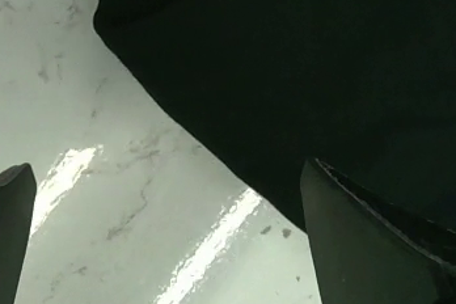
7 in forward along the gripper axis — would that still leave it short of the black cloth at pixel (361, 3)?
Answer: no
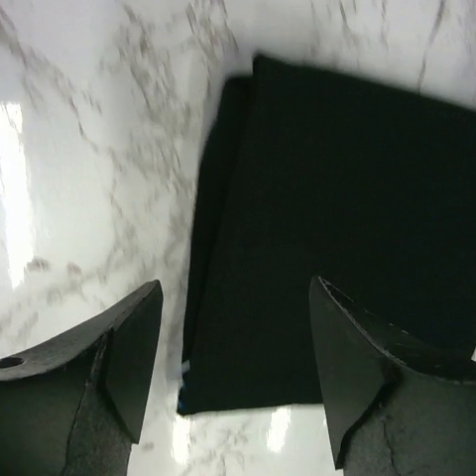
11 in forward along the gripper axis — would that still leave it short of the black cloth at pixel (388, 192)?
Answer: no
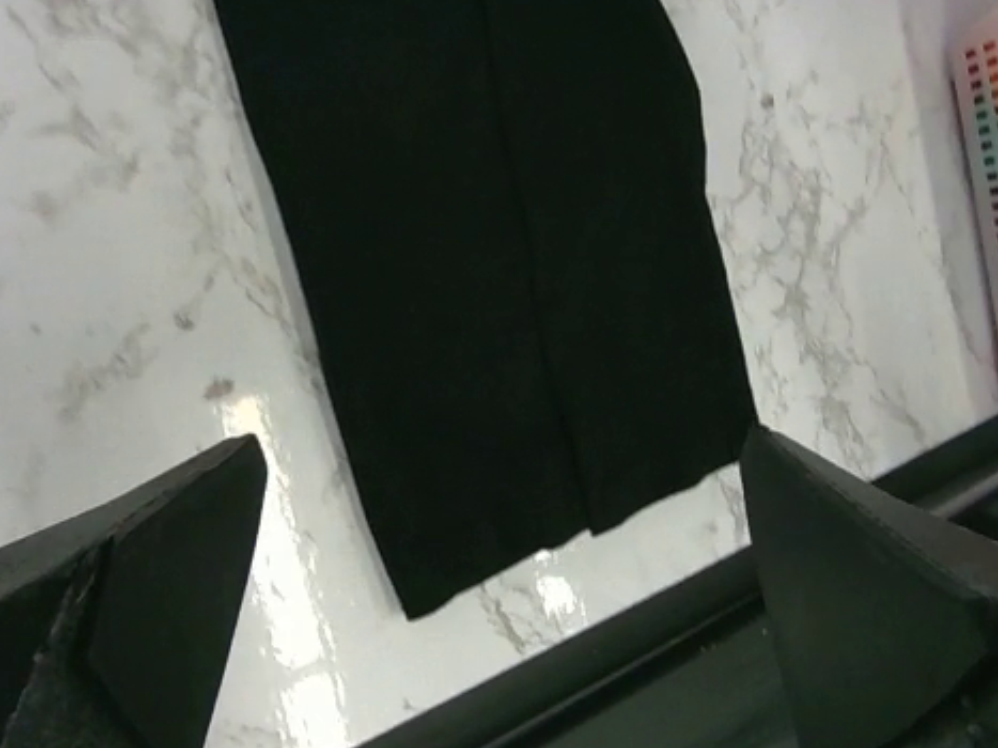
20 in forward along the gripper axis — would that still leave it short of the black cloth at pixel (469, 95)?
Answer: no
